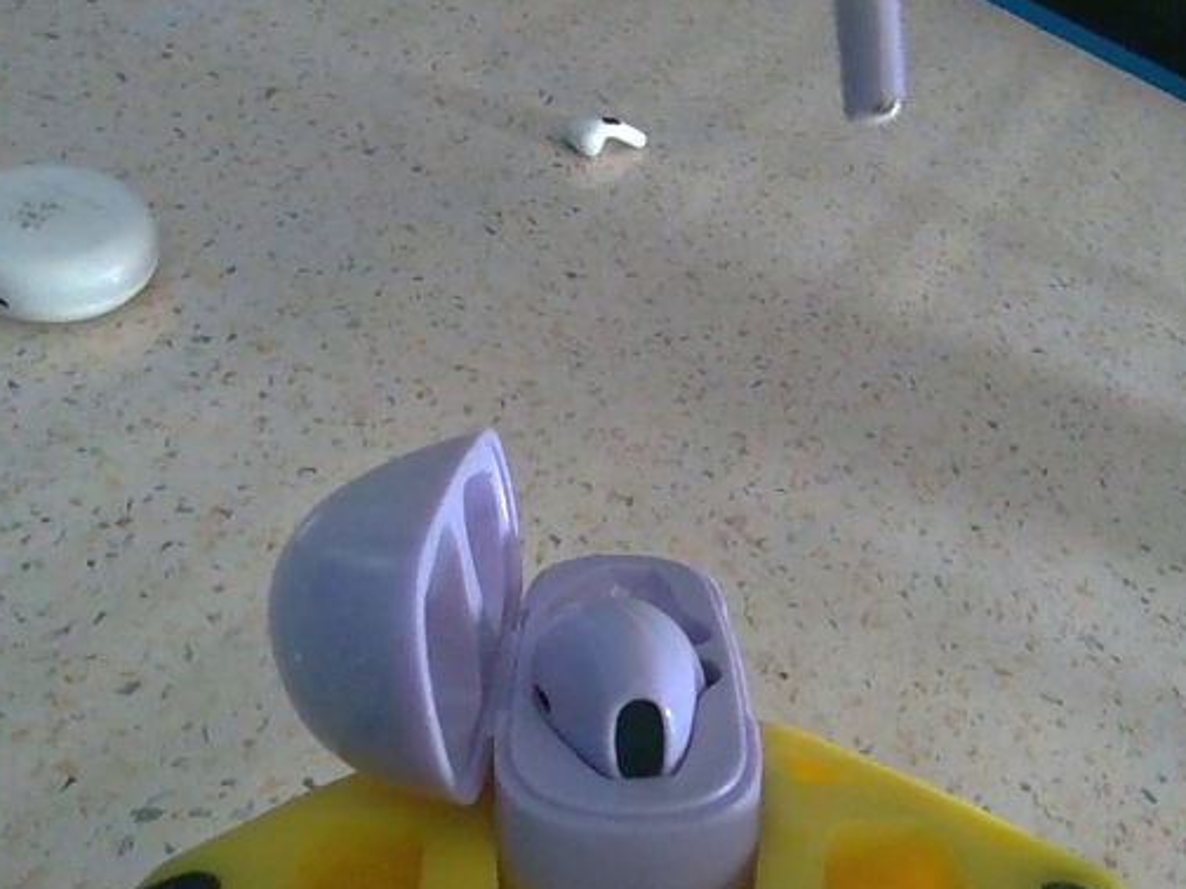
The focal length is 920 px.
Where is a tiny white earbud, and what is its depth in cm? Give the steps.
Pixel: (608, 132)
Endpoints: (565, 137), (645, 137)
Span in pixels = 645 − 565 = 80 px
Actual span ≈ 3.1 cm
Distance = focal length × actual span ÷ span in pixels = 920 × 3.1 ÷ 80 = 35.6 cm
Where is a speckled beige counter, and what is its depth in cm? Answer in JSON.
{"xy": [1038, 473], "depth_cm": 28.6}
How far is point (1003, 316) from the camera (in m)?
0.33
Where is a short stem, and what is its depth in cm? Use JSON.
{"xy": [871, 24], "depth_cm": 9.1}
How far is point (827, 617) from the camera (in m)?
0.23
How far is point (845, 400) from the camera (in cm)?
28.7
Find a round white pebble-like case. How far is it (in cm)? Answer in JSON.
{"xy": [52, 241], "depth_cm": 22.6}
